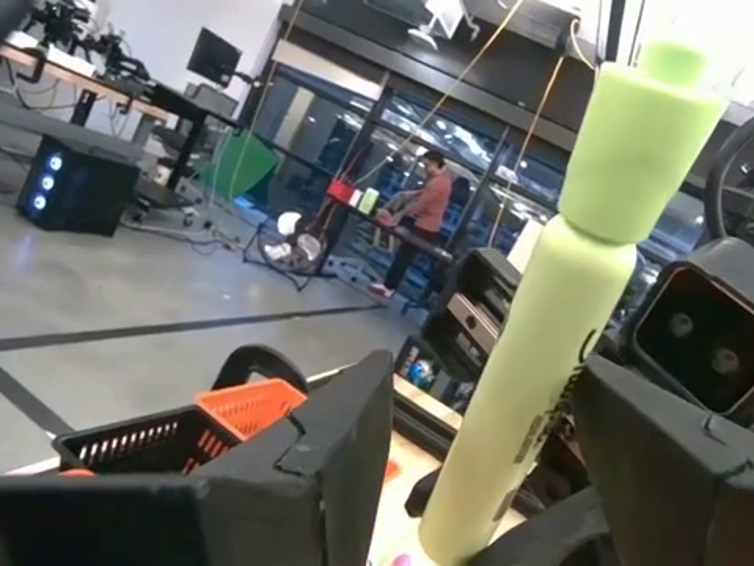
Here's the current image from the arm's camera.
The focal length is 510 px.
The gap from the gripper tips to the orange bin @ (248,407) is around 16 in.
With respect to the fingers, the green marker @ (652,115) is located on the right.
